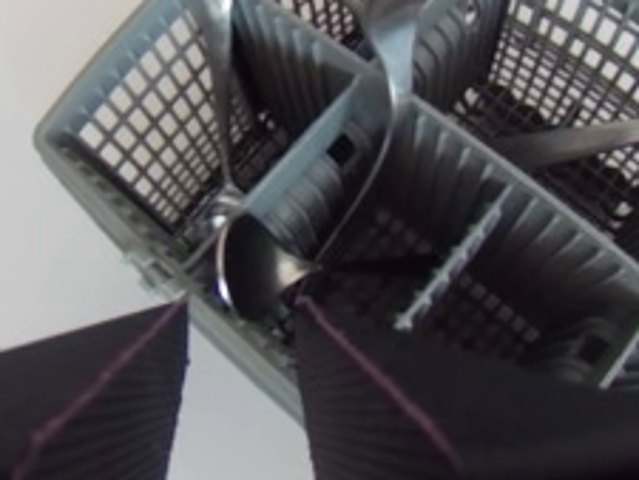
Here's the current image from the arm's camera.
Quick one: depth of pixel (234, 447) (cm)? 25.6 centimetres, roughly.
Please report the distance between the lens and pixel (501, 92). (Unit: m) Pixel (501, 92) sits about 0.248 metres away.
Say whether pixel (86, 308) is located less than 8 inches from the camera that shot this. no
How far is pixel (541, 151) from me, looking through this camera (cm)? 19.8 centimetres.
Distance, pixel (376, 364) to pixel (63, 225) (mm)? That's roughly 249 millimetres.
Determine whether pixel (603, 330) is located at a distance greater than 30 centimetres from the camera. no
